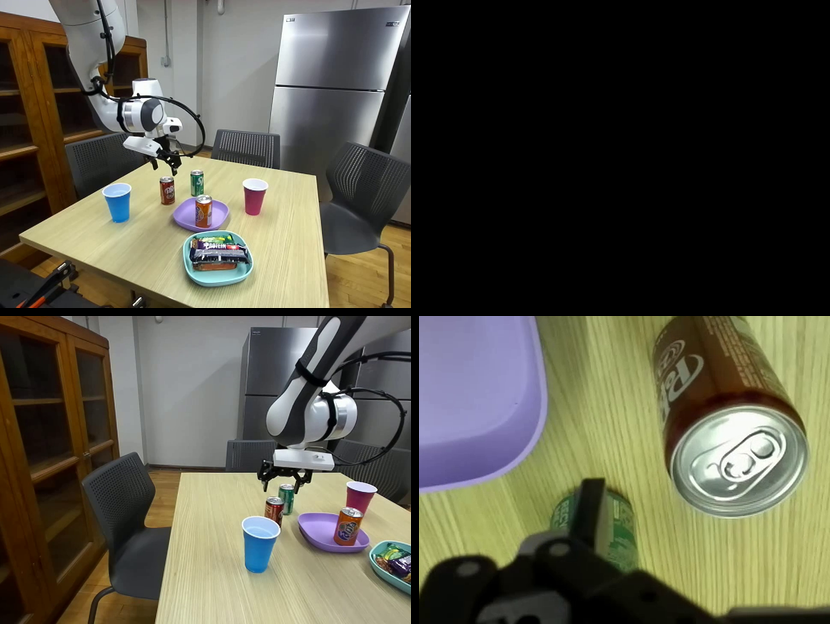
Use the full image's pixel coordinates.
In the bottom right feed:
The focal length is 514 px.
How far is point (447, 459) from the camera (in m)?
0.303
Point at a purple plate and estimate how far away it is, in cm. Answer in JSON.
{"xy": [419, 352], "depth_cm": 27.6}
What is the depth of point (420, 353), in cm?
27.6
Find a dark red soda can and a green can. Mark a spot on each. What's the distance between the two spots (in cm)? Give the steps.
Dark red soda can: at (711, 358), depth ≈ 21.6 cm
Green can: at (624, 537), depth ≈ 30.3 cm
Gap in the image plane ≈ 10.1 cm
Depth gap = 30.3 - 21.6 = 8.7 cm
Straight-line distance = sqrt(gap in the image plane^2 + depth gap^2) = sqrt(10.1^2 + 8.7^2) = 13.3 cm
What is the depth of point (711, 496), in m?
0.207
